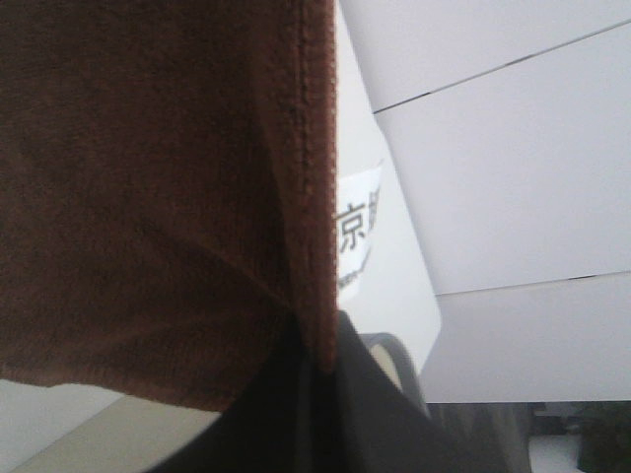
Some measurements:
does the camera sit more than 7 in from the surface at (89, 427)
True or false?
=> true
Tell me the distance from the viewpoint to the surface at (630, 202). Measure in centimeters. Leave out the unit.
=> 82.6
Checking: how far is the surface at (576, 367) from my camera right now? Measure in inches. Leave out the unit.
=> 43.1
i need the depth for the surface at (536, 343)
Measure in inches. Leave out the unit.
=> 43.3
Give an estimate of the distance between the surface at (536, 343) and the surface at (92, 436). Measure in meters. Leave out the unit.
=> 0.999
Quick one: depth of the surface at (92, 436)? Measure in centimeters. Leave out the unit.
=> 34.5
